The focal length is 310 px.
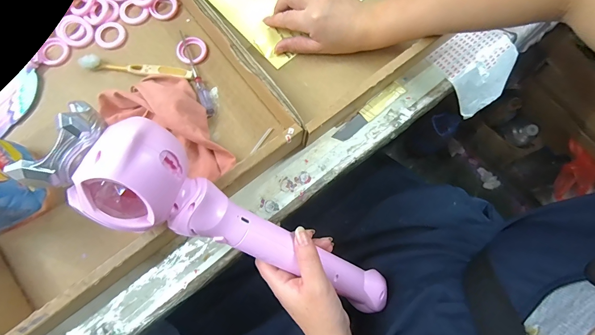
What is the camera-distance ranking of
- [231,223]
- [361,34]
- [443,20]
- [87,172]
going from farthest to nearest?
[361,34] > [443,20] > [231,223] > [87,172]

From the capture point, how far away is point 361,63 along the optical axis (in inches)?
15.80

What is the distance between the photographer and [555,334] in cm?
19.2

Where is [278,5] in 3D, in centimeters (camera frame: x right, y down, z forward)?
(-2.3, -20.1, 38.4)

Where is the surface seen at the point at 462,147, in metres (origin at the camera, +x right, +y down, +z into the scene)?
(0.588, -0.071, 1.104)

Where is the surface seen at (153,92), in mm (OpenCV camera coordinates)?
(-159, -83, 343)

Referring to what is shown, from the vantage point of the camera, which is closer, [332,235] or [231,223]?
[231,223]

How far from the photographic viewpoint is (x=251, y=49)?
1.338 ft

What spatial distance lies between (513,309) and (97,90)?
477 mm

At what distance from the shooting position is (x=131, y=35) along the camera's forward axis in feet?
1.322

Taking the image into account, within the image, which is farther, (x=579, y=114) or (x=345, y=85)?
(x=579, y=114)

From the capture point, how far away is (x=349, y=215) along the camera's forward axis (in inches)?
17.86

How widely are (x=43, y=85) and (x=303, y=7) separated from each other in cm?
33.6

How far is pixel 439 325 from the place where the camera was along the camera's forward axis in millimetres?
254

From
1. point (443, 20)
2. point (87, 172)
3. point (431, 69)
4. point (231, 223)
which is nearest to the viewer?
point (87, 172)

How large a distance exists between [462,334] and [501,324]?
0.029 metres

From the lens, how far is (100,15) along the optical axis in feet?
1.321

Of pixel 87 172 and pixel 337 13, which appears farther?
pixel 337 13

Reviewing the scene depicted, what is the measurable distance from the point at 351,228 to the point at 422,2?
0.293 m

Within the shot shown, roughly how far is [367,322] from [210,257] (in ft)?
0.650

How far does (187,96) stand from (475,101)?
38.1 centimetres

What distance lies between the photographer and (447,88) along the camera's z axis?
408 millimetres

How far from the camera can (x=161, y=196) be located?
23.4 centimetres
